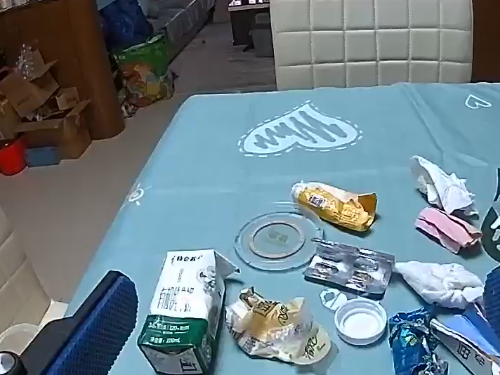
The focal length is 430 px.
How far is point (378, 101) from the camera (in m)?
0.67
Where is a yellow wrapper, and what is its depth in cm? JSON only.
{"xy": [336, 207], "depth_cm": 42.0}
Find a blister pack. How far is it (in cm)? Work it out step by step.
Location: (350, 267)
Edge pixels: (310, 260), (390, 278)
Span in pixels = √((390 − 310)² + (278 − 260)²) = 82 px
Actual span ≈ 7.4 cm
Distance = focal length × actual span / span in pixels = 430 × 7.4 / 82 = 38.8 cm
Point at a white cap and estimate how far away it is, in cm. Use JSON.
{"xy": [360, 319], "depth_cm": 32.2}
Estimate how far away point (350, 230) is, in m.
0.42
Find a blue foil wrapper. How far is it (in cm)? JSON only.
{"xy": [418, 357], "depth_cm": 25.0}
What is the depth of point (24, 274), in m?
0.63
